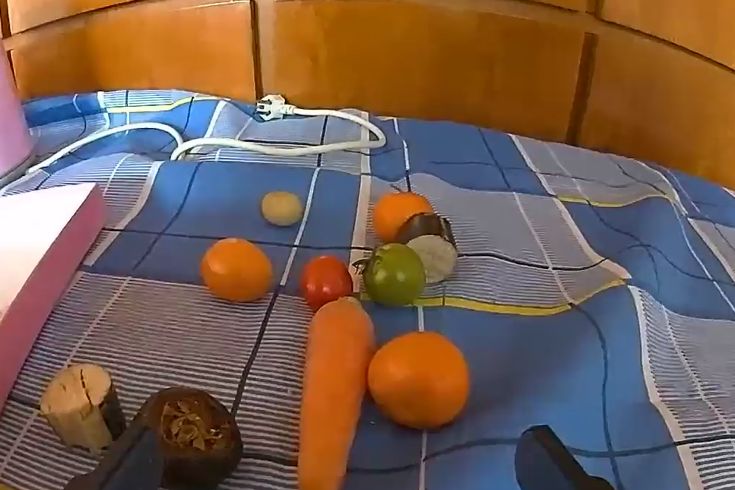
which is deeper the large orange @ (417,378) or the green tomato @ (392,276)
It would be the green tomato.

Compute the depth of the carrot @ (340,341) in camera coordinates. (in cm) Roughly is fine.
About 19 centimeters.

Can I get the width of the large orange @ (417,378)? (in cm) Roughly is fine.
The large orange @ (417,378): about 4 centimeters.

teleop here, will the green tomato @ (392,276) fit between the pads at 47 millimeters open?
yep

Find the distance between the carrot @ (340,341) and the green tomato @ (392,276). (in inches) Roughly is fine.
~2 inches

